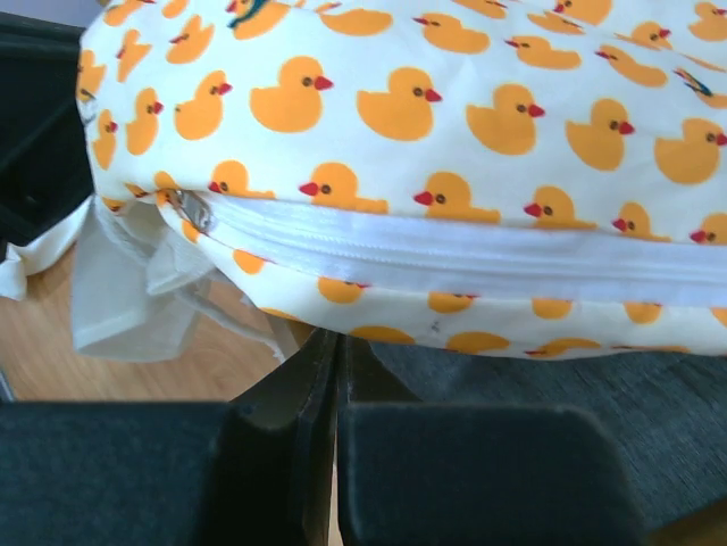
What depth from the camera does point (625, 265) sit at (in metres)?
0.090

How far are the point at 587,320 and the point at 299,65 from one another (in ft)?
0.259

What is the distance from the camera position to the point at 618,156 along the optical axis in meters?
0.090

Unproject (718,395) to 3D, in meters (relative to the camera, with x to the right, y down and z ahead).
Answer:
(0.146, 0.051, 0.178)

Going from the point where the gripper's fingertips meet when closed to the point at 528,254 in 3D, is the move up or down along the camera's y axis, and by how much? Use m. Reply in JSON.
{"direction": "up", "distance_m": 0.023}

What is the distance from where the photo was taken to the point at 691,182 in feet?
0.299

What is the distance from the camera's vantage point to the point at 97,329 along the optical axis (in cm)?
16.2

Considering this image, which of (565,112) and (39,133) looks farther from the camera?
(39,133)

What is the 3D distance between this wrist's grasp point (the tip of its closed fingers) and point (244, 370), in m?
0.218

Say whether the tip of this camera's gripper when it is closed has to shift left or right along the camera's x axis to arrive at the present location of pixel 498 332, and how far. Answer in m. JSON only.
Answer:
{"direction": "right", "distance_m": 0.036}

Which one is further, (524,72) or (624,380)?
(624,380)

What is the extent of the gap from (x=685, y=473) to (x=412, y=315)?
15.9cm

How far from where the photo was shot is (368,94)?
8.6 cm

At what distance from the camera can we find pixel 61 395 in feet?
1.310

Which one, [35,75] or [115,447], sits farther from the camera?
[35,75]

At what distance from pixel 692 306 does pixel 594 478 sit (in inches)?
3.20

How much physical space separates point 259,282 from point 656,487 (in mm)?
183

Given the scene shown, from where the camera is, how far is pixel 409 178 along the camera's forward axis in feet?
0.275

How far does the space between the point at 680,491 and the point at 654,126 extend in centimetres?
15.4

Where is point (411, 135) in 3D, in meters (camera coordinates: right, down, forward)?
(0.010, -0.026, 0.085)

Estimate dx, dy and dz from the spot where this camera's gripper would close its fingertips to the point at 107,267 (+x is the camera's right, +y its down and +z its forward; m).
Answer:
(-0.083, -0.020, 0.006)

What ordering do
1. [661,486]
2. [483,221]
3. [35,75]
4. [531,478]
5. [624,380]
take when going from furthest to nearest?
[624,380] > [661,486] > [35,75] > [483,221] > [531,478]

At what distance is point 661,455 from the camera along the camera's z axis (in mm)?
177

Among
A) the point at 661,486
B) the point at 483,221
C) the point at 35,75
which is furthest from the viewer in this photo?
the point at 661,486

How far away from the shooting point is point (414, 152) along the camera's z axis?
85 millimetres

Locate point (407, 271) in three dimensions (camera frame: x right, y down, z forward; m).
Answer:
(0.009, 0.000, 0.086)

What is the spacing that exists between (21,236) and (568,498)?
182mm
